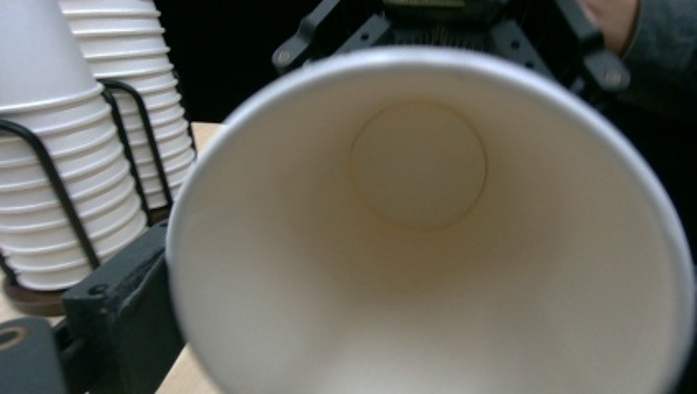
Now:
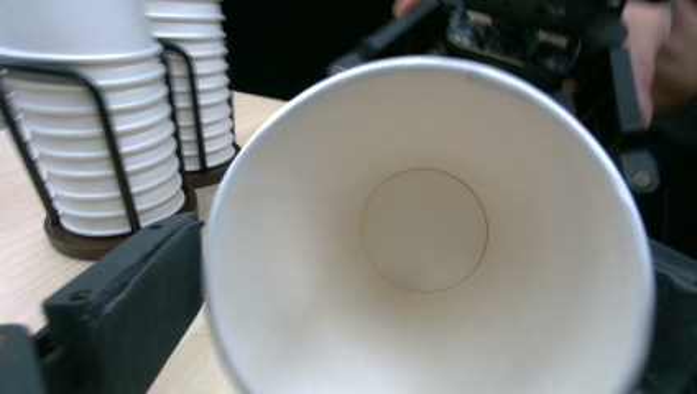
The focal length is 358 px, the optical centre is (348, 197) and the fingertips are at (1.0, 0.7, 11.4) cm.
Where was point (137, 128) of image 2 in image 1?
[87, 172]
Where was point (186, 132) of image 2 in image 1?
[145, 169]
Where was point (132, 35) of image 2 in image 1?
[69, 77]
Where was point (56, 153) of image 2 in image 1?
[1, 209]
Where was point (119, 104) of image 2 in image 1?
[63, 149]
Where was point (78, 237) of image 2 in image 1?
[38, 293]
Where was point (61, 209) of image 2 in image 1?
[18, 267]
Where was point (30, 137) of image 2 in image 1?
out of view
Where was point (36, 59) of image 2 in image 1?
out of view
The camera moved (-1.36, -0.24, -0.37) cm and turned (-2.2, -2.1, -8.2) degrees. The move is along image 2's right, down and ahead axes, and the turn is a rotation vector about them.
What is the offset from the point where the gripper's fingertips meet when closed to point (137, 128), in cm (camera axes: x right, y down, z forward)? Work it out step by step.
In image 1: (87, 172)
Lens distortion: small
Corrected for the turn = (87, 172) rotated by (2.2, 2.1, 8.2) degrees = (112, 124)
Disparity in x = 112 - 137 = -25 px
Pixels from centre = 112 - 348 = -236 px
Depth = (focal length · move right - pixels from centre · move ahead) / disparity = (358 · (-1.36) - (-236) · (-0.37)) / (-25) = (-486.88 - 87.32) / (-25) = -574.2 / (-25) = 23.0 cm
Right of the camera ≈ -13.7 cm
Down from the camera ≈ -4.5 cm
From the fingertips = (right, down, depth) - fingertips = (-13.7, -4.5, 23.0) - (1.0, 0.7, 11.4) = (-14.7, -5.2, 11.6) cm
Between the fingers? no
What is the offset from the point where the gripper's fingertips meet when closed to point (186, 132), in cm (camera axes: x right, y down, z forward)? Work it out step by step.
In image 1: (145, 169)
Lens distortion: small
Corrected for the turn = (145, 169) rotated by (2.2, 2.1, 8.2) degrees = (168, 128)
Disparity in x = 168 - 186 = -18 px
Pixels from centre = 168 - 348 = -180 px
Depth = (focal length · move right - pixels from centre · move ahead) / disparity = (358 · (-1.36) - (-180) · (-0.37)) / (-18) = (-486.88 - 66.6) / (-18) = -553.48 / (-18) = 30.7 cm
Right of the camera = (x - centre x) · depth / focal length = (186 - 348) · 30.7 / 358 = -13.9 cm
Down from the camera = (y - centre y) · depth / focal length = (132 - 197) · 30.7 / 358 = -5.6 cm
From the fingertips = (right, down, depth) - fingertips = (-13.9, -5.6, 30.7) - (1.0, 0.7, 11.4) = (-14.9, -6.3, 19.3) cm
Between the fingers? no
